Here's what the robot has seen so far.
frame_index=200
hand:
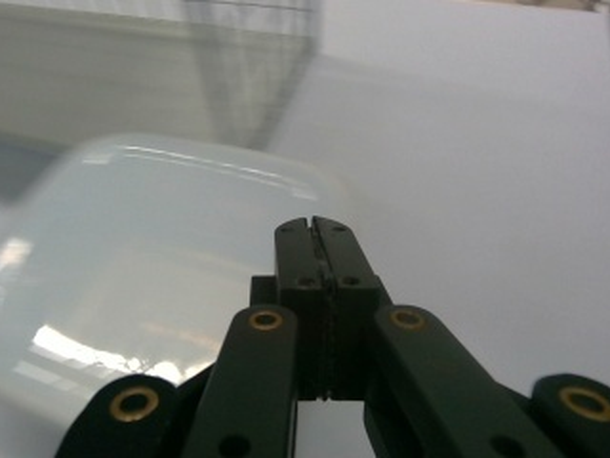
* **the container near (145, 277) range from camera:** 0.206 m
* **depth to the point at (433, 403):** 0.054 m
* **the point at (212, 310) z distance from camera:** 0.195 m
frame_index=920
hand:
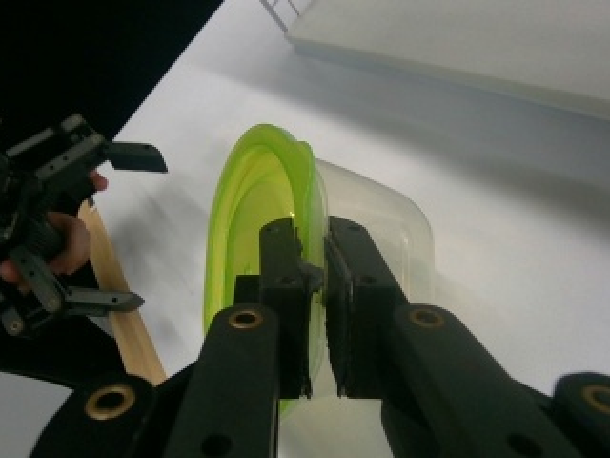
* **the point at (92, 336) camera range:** 0.464 m
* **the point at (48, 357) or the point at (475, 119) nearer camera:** the point at (475, 119)
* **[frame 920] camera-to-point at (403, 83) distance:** 0.256 m
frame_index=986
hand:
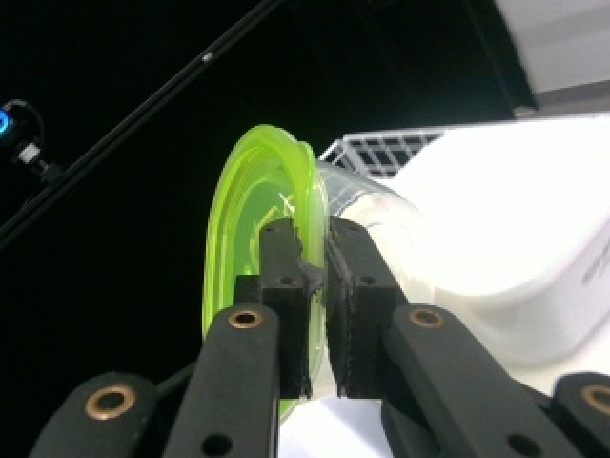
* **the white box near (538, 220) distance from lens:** 0.191 m
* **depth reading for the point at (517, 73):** 1.821 m
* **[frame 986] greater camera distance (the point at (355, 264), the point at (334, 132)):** the point at (334, 132)
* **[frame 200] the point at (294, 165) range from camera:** 0.247 m
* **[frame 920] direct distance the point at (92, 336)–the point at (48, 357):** 0.049 m
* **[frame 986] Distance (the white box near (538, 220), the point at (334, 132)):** 1.249 m
